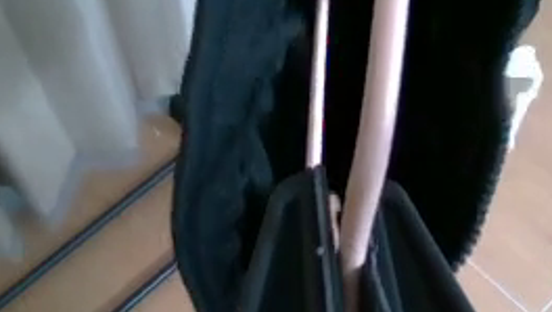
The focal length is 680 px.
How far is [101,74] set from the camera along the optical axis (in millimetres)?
1161

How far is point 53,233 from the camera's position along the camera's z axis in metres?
1.300

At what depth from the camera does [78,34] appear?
1.065 metres

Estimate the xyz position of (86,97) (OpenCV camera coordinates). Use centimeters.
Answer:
(-32.6, -9.9, 119.7)

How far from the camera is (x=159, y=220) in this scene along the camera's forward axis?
131.3 centimetres

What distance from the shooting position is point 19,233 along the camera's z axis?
129.4cm

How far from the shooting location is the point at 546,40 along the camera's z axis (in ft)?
5.175

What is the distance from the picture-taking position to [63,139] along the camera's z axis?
1.278 m

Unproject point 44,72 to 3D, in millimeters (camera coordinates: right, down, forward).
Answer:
(-377, -134, 1136)

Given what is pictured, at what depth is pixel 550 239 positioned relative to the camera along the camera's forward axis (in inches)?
51.56

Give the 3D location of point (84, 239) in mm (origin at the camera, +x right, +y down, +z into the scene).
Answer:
(-361, 159, 1284)

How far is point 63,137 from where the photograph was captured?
1.276 m

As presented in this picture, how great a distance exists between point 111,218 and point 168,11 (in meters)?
0.402
